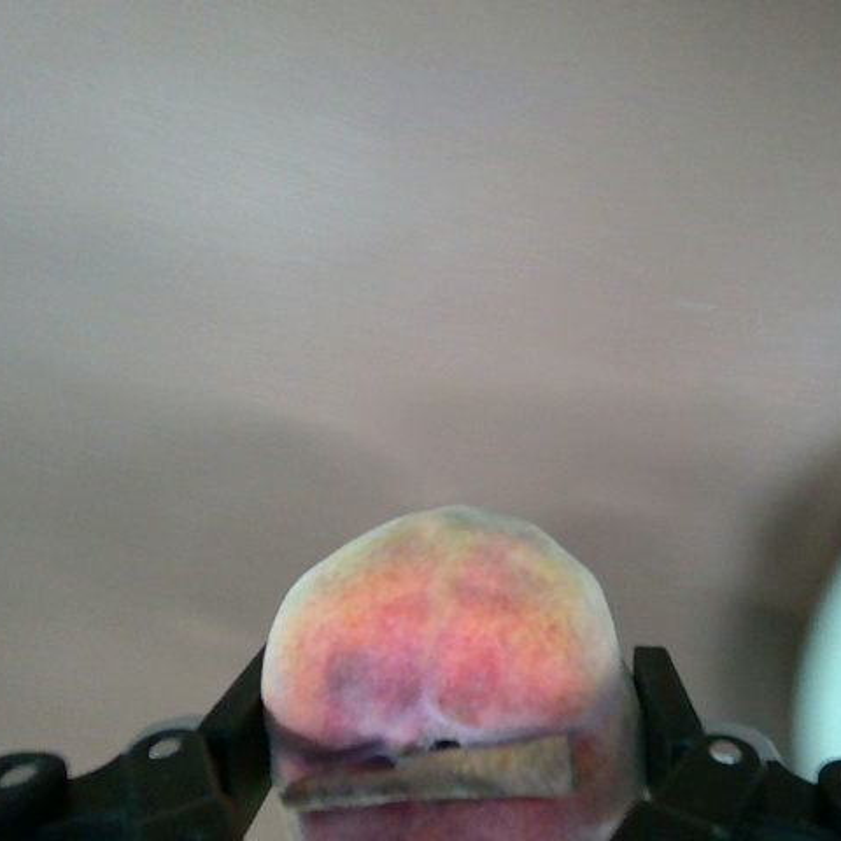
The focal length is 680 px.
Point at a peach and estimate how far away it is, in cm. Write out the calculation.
Position in the image: (454, 629)
Edges: (263, 673), (626, 673)
Size in the image = 626 − 263 = 363 px
Real size ≈ 6.6 cm
Depth = focal length × real size ÷ size in the image = 680 × 6.6 ÷ 363 = 12.4 cm
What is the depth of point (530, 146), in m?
0.224
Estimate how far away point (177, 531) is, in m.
0.243
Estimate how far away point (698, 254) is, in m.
0.228
